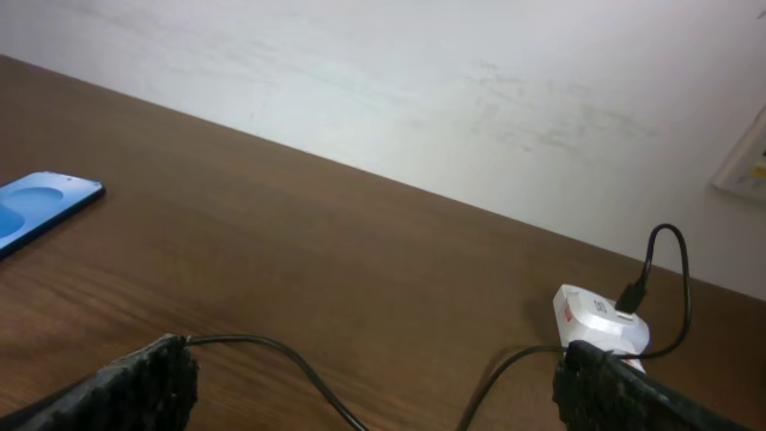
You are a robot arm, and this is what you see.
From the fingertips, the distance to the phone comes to 43.6 centimeters.
